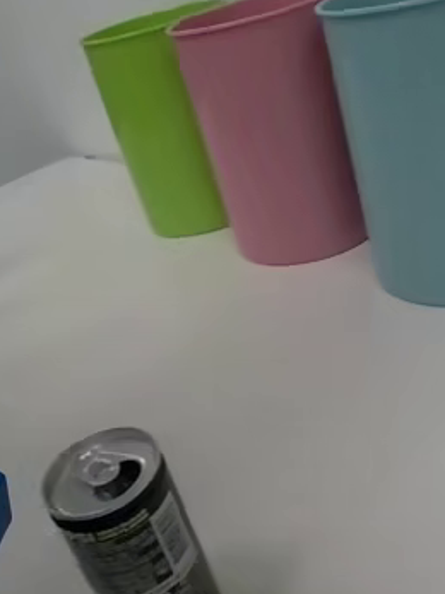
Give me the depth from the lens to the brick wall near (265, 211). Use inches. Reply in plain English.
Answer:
No brick wall in view, so I can't say.
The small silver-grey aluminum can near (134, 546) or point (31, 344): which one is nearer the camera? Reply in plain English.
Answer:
I'd say the small silver-grey aluminum can near (134, 546).
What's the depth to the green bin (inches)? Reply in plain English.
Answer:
The green bin sits about 27.2 in away.
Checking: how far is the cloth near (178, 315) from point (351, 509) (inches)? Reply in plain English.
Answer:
I don't see any cloth in this image.
